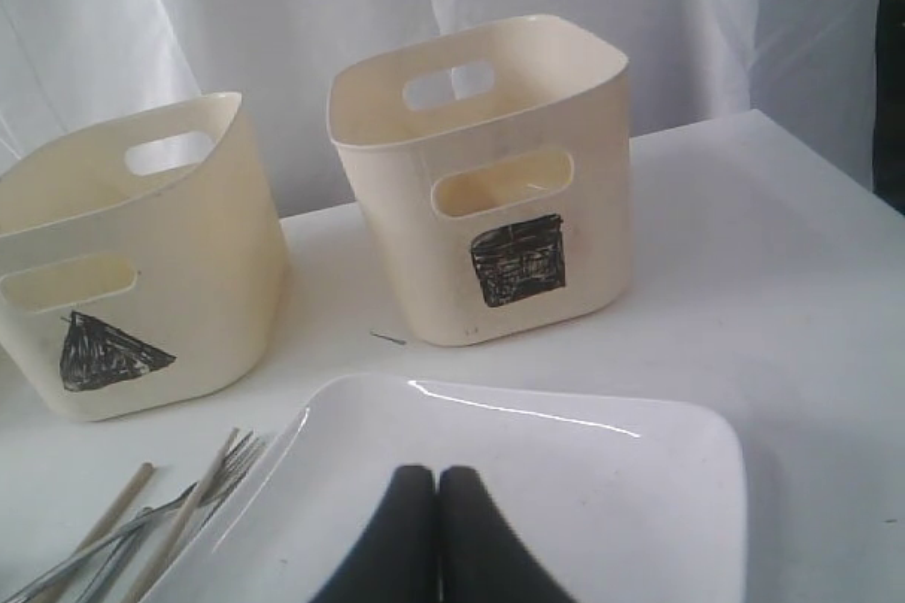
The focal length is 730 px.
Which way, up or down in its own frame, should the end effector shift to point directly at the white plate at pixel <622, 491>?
down
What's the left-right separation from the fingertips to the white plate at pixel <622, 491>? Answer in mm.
80 mm right
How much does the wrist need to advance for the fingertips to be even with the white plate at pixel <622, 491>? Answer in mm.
155 mm
